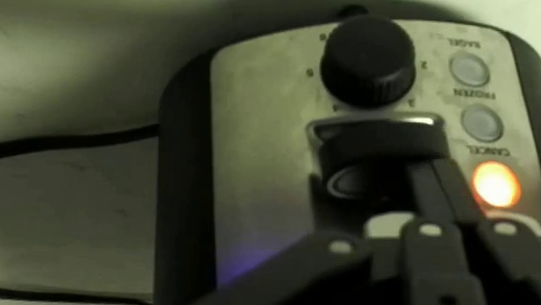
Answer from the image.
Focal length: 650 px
Query: To grasp the black knob, what opening width is needed? Measure in inches. Round it. Tell me briefly.
Result: I'd say 1 inch.
